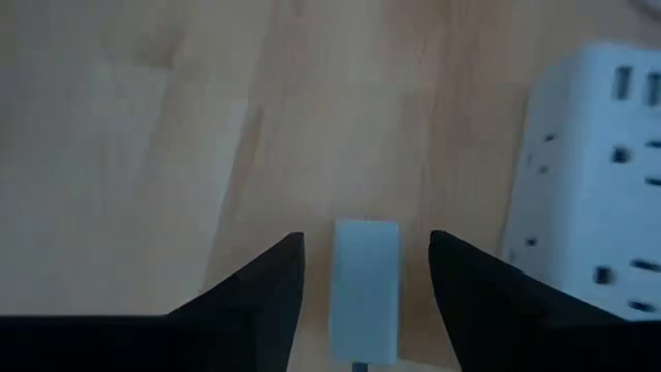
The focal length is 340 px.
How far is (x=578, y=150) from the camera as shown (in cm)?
11.3

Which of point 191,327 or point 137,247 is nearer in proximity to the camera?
point 191,327

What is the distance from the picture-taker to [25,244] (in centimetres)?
15.1

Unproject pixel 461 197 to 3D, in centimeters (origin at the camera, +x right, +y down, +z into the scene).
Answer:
(5.5, 0.4, 14.7)

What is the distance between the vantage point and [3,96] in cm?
16.4

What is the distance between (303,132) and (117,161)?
0.09 metres

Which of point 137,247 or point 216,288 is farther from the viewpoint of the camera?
point 137,247

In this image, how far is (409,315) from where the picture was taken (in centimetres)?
14.1

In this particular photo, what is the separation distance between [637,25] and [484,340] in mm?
175

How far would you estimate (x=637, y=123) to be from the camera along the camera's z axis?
107mm

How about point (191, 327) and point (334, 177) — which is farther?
point (334, 177)

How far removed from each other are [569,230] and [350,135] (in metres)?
0.09

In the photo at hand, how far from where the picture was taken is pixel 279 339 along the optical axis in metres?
0.07

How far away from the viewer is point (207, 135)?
0.514ft

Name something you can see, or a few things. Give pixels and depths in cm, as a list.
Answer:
- small white block (364, 279): 10.8 cm

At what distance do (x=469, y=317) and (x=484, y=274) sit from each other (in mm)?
13

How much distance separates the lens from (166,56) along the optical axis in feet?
0.54

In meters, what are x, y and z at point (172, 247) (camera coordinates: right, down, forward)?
(-0.072, 0.026, 0.149)
